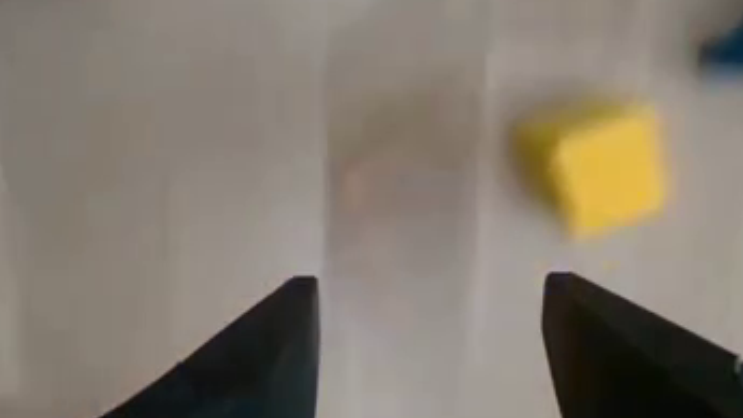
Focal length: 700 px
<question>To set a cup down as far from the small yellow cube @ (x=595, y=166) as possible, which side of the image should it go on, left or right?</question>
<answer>left</answer>
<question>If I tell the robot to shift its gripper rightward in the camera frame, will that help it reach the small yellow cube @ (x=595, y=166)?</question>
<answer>yes</answer>
